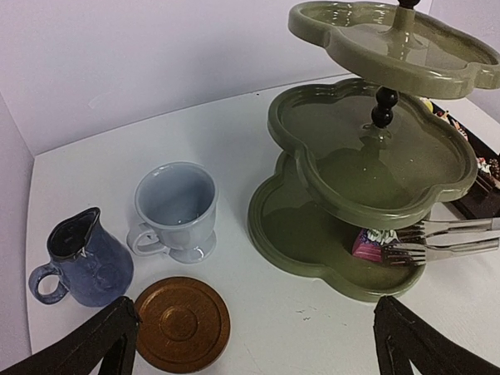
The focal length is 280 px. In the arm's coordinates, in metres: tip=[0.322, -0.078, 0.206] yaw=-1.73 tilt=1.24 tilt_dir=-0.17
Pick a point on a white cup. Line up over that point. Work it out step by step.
White cup: pixel (176, 198)
Spot straight below the gripper: (248, 370)
Offset right in the picture ≈ -0.090 m
Offset up in the picture ≈ 0.178 m
Picture right, in the arm's axes = (cos(yaw), sin(yaw)) = (cos(-1.73), sin(-1.73)) = (-0.159, -0.987)
Picture up, in the arm's axes = (-sin(yaw), cos(yaw)) = (0.987, -0.159)
Move = offset right × picture right + offset up × picture up = -0.090 × (-0.159, -0.987) + 0.178 × (0.987, -0.159) = (0.190, 0.061) m
New position = tip + move = (0.322, -0.078) + (0.190, 0.061) = (0.512, -0.017) m
Length of the move = √(0.190² + 0.061²) = 0.200 m
Lined up already (within 0.02 m)? 0.200 ≥ 0.02, so no
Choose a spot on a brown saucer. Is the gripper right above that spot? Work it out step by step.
Brown saucer: pixel (185, 327)
Spot straight below the gripper: (248, 370)
Offset right in the picture ≈ -0.067 m
Offset up in the picture ≈ 0.042 m
Picture right, in the arm's axes = (cos(yaw), sin(yaw)) = (cos(-1.73), sin(-1.73)) = (-0.159, -0.987)
Picture up, in the arm's axes = (-sin(yaw), cos(yaw)) = (0.987, -0.159)
Move = offset right × picture right + offset up × picture up = -0.067 × (-0.159, -0.987) + 0.042 × (0.987, -0.159) = (0.052, 0.059) m
New position = tip + move = (0.322, -0.078) + (0.052, 0.059) = (0.374, -0.019) m
Length of the move = √(0.052² + 0.059²) = 0.079 m
Lined up (within 0.02 m)? 0.079 ≥ 0.02, so no
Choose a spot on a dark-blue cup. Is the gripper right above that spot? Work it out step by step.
Dark-blue cup: pixel (91, 263)
Spot straight below the gripper: (248, 370)
Offset right in the picture ≈ -0.163 m
Offset up in the picture ≈ 0.078 m
Picture right, in the arm's axes = (cos(yaw), sin(yaw)) = (cos(-1.73), sin(-1.73)) = (-0.159, -0.987)
Picture up, in the arm's axes = (-sin(yaw), cos(yaw)) = (0.987, -0.159)
Move = offset right × picture right + offset up × picture up = -0.163 × (-0.159, -0.987) + 0.078 × (0.987, -0.159) = (0.103, 0.148) m
New position = tip + move = (0.322, -0.078) + (0.103, 0.148) = (0.425, 0.070) m
Length of the move = √(0.103² + 0.148²) = 0.180 m
Lined up (within 0.02 m)? 0.180 ≥ 0.02, so no
